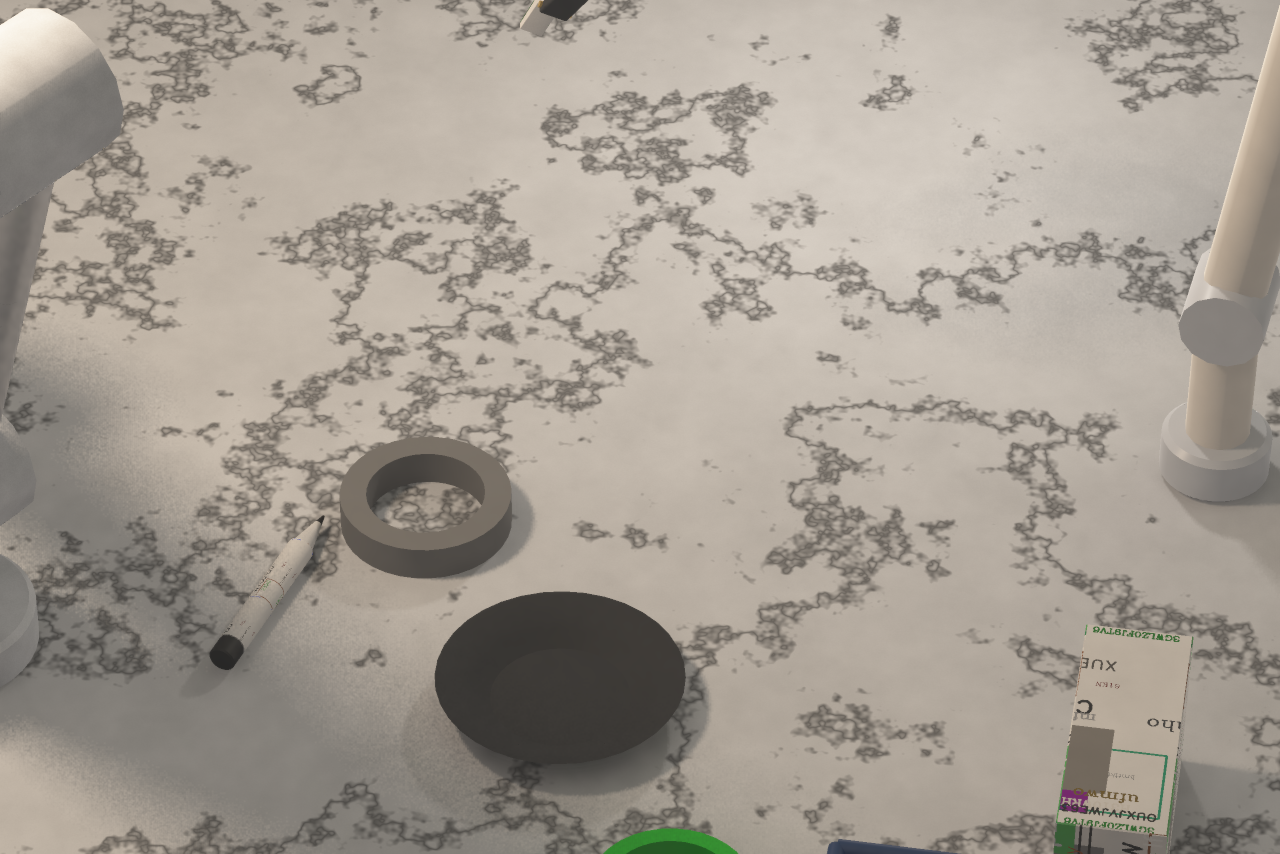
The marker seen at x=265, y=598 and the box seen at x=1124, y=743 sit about 0.57 m from each other.
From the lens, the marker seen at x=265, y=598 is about 3.25 m away.
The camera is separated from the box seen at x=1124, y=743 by 3.03 m.
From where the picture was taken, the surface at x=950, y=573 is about 3.29 m away.
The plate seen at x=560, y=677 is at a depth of 3.21 m.
